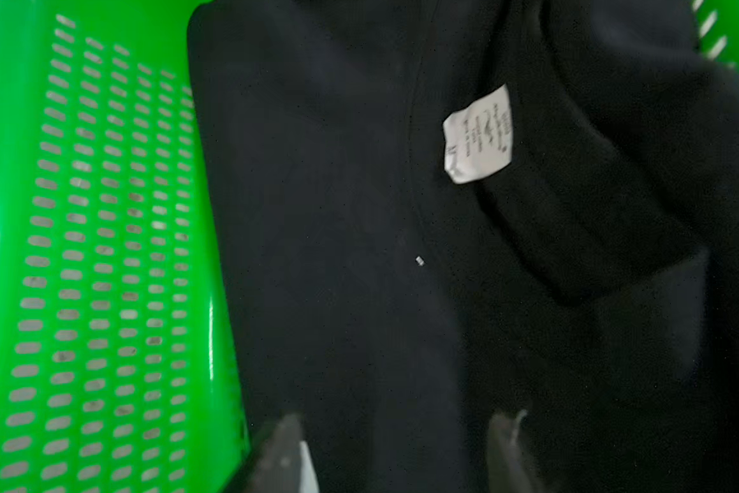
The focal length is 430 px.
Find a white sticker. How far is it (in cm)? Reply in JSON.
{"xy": [477, 127], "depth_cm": 15.3}
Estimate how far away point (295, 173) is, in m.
0.191
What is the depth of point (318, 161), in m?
0.191
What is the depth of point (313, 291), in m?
0.178
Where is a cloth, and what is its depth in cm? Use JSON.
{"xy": [638, 289], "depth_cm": 10.0}
